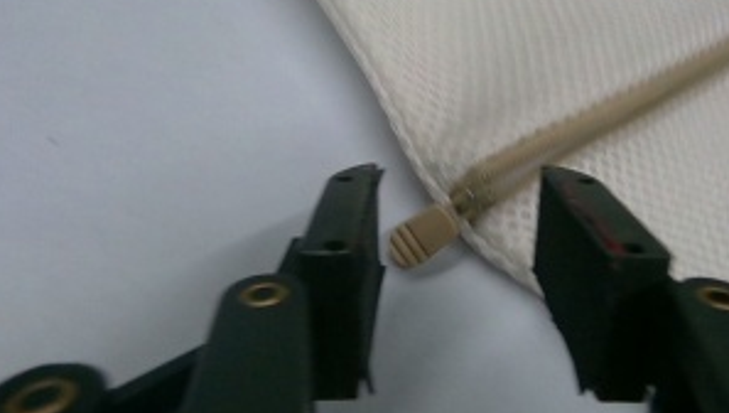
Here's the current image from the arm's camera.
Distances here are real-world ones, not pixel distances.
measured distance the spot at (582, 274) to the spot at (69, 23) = 15 cm
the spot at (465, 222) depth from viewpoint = 13 cm
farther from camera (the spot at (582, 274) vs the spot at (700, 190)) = the spot at (700, 190)
